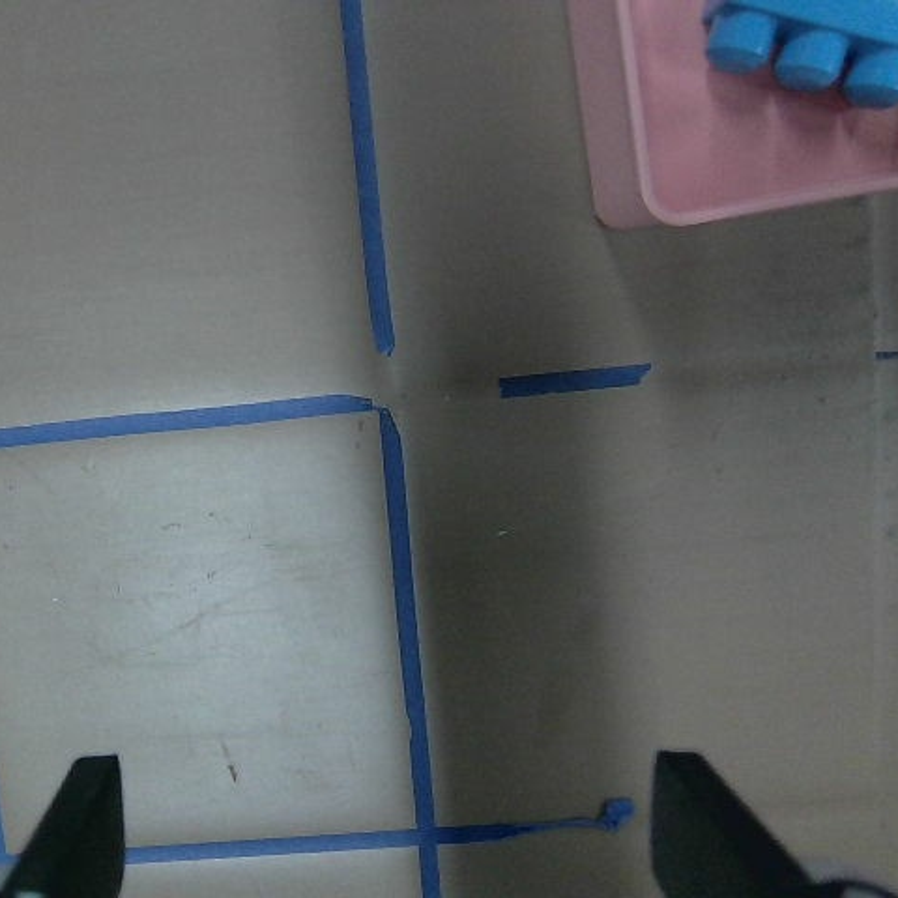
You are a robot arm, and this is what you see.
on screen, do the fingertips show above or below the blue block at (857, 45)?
below

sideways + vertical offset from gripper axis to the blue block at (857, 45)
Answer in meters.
right by 0.188m; up by 0.192m

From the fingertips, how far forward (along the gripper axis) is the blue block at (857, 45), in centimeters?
18.3cm

